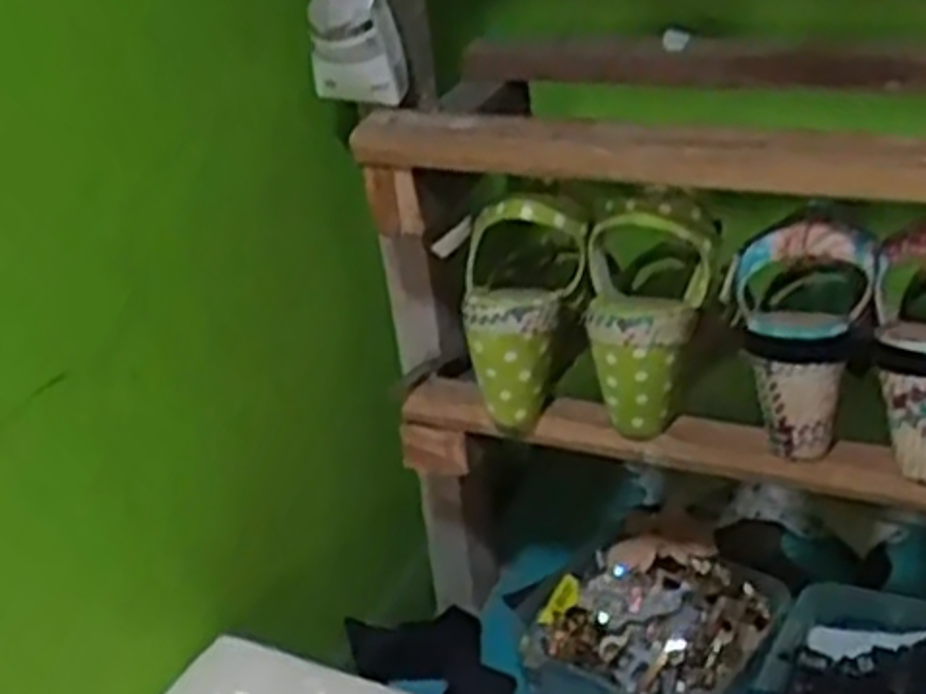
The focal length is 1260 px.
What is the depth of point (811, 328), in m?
0.700
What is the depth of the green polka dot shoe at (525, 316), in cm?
79.6
